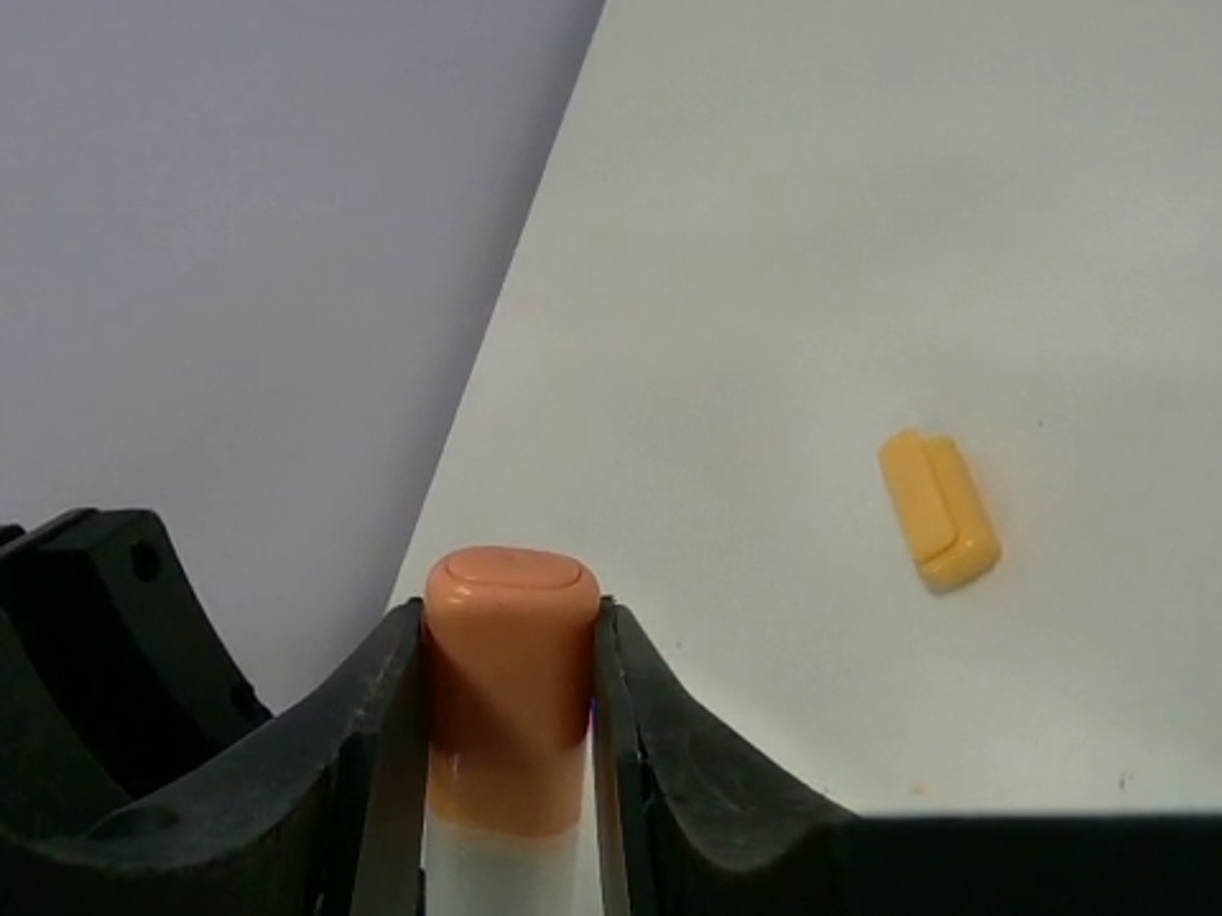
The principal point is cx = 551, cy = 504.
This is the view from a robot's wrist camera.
Along the camera axes (x right, y up, z backward), how far is the small yellow eraser from the camera in each direction? Give signed values in centimetres.
(10.5, 0.0, -27.6)
